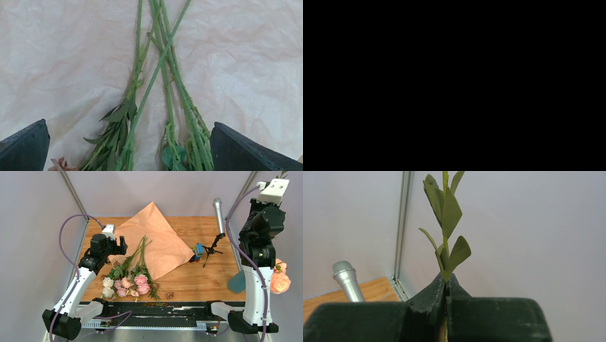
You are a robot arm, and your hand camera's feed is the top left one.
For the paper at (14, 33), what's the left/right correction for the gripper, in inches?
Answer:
It's 6.1 inches to the left.
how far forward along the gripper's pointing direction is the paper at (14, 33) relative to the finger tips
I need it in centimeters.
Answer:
21.2 centimeters ahead.
